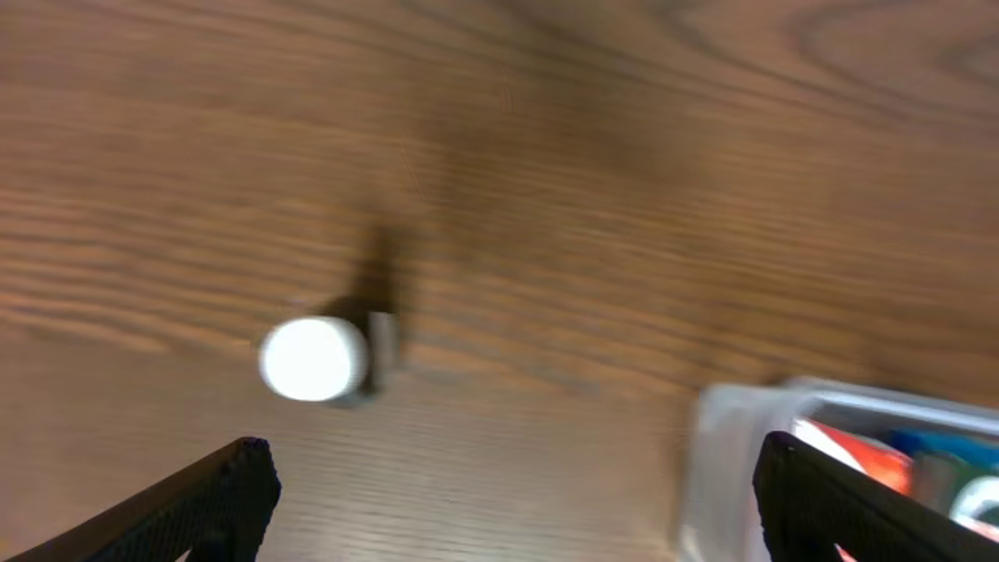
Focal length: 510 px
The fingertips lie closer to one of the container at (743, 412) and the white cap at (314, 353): the white cap.
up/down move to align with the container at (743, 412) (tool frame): 13.1 cm down.
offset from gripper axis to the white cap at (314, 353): 6.6 cm to the left, 2.9 cm down.
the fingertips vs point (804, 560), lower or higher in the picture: Higher.
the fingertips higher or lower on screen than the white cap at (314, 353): Lower.
